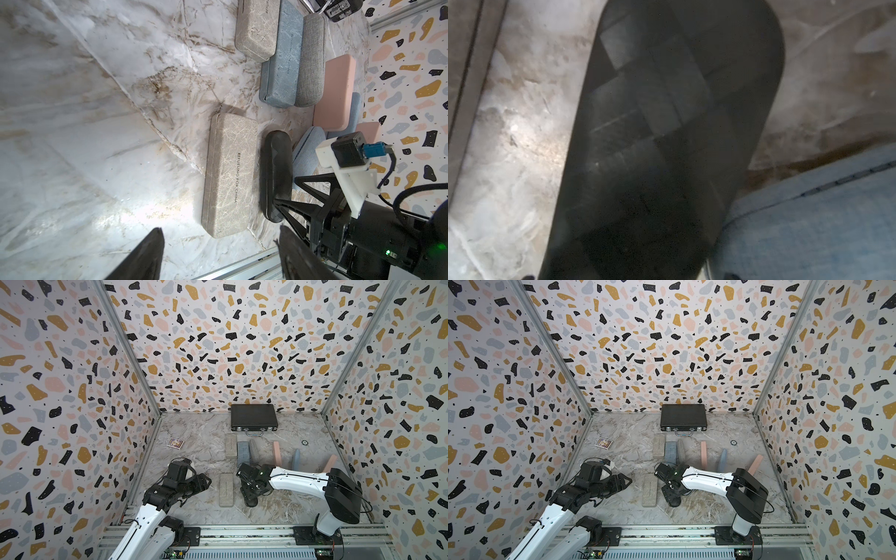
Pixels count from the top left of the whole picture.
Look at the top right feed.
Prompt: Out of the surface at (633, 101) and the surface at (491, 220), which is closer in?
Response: the surface at (633, 101)

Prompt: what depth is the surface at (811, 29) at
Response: ~11.1 cm

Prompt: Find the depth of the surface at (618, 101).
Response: ~7.5 cm

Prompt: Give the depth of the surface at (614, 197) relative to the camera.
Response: ~8.0 cm

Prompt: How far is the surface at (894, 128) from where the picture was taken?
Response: ~12.7 cm

